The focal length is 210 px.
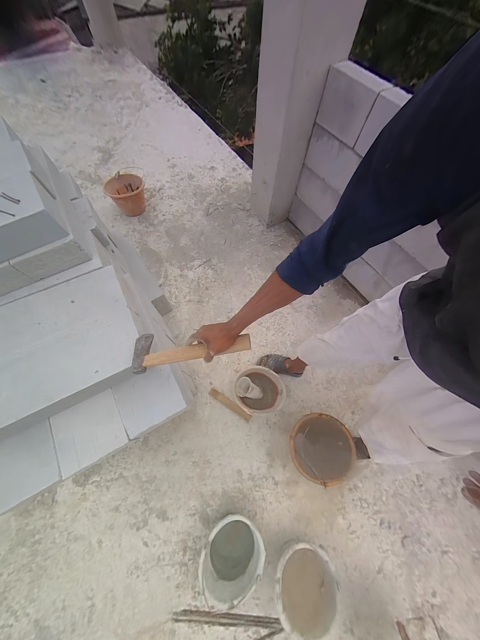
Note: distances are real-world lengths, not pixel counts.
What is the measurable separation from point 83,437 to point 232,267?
1260 mm

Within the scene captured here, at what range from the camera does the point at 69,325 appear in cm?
72.0

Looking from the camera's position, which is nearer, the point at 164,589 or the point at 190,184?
the point at 164,589

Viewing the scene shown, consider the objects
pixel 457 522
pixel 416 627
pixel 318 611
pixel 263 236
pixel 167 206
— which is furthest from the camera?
pixel 167 206

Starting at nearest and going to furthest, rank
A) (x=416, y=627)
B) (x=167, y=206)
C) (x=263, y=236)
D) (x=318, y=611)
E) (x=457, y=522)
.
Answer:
(x=318, y=611) → (x=416, y=627) → (x=457, y=522) → (x=263, y=236) → (x=167, y=206)

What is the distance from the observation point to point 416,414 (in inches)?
21.69

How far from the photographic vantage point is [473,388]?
38.2 centimetres

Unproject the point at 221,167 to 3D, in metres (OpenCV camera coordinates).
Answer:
(-0.177, -1.494, 2.088)

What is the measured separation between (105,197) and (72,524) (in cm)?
236.2

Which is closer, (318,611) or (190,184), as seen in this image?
(318,611)

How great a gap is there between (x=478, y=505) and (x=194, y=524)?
1071 millimetres

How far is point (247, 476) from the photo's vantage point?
1.076 meters

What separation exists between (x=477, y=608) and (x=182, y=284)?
2163mm

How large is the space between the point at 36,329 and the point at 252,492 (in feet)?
3.796

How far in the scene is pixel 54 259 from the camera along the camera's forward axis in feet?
2.444

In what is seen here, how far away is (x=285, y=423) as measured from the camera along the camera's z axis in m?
1.162

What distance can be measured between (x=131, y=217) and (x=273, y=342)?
165.1cm

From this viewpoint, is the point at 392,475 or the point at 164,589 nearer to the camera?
the point at 164,589

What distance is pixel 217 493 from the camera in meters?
1.047

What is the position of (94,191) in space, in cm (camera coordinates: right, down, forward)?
(-146.4, -129.0, 214.3)

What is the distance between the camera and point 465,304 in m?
0.264

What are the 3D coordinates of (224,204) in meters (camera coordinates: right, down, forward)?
(-0.131, -1.001, 1.842)

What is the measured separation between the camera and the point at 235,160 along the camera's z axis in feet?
6.959
